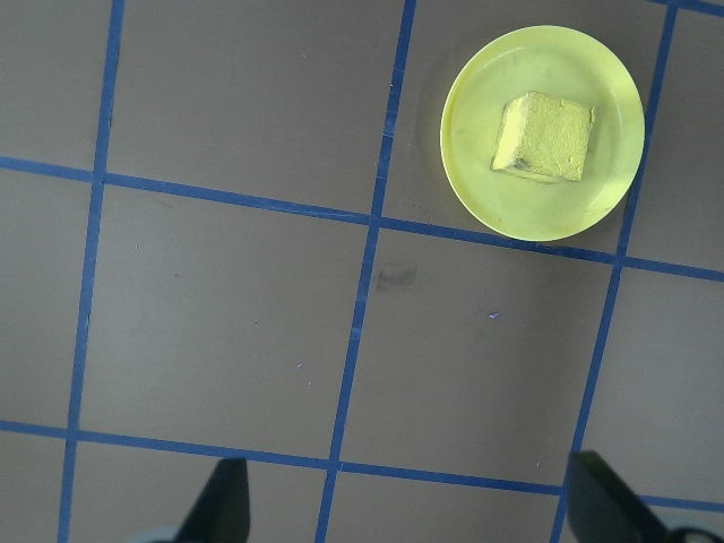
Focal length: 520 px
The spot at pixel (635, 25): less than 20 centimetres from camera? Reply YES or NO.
NO
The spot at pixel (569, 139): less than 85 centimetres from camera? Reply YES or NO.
YES
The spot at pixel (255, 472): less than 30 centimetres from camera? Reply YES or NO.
NO
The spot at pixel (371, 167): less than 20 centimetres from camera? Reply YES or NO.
NO
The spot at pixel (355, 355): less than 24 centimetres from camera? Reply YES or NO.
NO
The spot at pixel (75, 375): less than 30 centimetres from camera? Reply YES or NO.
NO
